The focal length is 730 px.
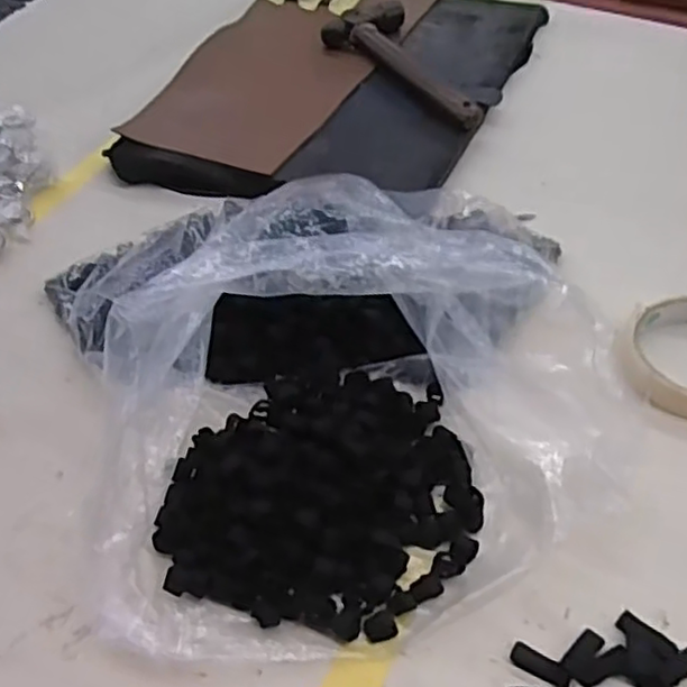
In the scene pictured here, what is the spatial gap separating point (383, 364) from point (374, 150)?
23.2 cm

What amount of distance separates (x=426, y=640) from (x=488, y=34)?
57.5 cm

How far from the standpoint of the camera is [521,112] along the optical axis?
2.173 feet

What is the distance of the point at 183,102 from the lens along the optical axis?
25.36 inches

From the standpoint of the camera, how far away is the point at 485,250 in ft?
1.108

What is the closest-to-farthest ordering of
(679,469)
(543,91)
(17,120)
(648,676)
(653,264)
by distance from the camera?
(648,676) → (679,469) → (653,264) → (17,120) → (543,91)

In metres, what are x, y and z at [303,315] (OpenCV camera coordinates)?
(-0.026, -0.016, 0.443)

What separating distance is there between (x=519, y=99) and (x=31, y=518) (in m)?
0.527

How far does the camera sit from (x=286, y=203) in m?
0.372

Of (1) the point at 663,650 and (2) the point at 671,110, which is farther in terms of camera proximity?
(2) the point at 671,110

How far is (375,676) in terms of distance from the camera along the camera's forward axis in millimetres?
333

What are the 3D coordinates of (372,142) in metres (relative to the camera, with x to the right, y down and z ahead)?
(0.019, -0.160, 0.614)

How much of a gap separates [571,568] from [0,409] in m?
0.335

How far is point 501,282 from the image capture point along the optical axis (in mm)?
334

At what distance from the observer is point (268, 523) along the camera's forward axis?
356 mm

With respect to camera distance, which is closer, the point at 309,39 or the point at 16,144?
the point at 16,144

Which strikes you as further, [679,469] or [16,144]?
[16,144]

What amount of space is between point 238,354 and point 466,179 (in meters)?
0.249

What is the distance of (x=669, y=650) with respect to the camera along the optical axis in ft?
1.125

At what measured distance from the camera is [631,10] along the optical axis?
2.582 ft

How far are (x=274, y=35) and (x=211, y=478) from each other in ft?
1.654

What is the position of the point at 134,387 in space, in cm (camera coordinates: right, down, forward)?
(-9.6, 2.0, 32.3)

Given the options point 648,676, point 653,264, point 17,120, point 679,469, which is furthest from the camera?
point 17,120
